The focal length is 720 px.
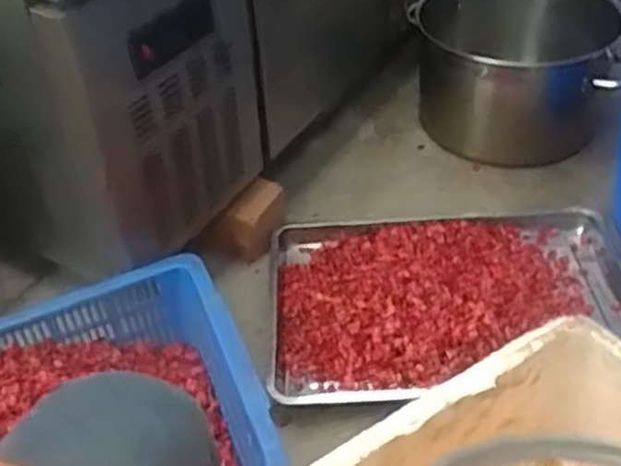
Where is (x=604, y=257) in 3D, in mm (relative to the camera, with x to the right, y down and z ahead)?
(525, 42, 1292)

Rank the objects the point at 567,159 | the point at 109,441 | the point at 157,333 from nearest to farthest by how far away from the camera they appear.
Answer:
the point at 109,441, the point at 157,333, the point at 567,159

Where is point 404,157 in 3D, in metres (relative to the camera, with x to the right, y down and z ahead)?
(0.197, -0.160, 1.508)

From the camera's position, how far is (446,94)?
1441 millimetres

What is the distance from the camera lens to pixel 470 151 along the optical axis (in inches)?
60.05

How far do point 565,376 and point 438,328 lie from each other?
27.7cm

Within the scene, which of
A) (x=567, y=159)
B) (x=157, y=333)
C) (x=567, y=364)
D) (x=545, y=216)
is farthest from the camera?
(x=567, y=159)

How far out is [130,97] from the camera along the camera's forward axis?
934 millimetres

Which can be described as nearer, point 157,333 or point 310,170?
point 157,333

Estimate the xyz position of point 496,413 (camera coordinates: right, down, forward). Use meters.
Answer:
(0.216, 0.207, 0.852)

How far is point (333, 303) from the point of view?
3.875 ft

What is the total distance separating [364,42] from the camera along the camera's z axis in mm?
1618

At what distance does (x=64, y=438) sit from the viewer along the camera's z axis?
47.8cm

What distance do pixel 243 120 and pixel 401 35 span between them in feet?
2.269

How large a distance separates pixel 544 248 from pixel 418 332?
1.091 feet

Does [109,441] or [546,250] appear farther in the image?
[546,250]

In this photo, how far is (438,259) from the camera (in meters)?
1.218

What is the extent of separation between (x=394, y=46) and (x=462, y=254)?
65.5cm

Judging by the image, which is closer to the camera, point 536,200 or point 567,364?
point 567,364

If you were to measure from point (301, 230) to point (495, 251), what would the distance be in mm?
353

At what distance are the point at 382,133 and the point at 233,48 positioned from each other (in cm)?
57.8

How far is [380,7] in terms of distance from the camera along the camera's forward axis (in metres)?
1.614

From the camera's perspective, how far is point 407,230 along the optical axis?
4.312ft
